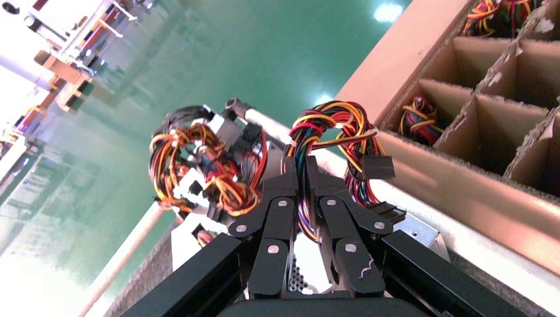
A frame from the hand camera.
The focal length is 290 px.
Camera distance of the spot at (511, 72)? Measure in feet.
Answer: 1.2 feet.
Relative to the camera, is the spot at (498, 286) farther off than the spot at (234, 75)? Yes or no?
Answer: No.
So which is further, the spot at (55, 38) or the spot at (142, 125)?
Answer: The spot at (55, 38).
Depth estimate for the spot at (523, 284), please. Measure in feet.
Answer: 0.8 feet.
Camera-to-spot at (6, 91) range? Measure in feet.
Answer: 14.9 feet.
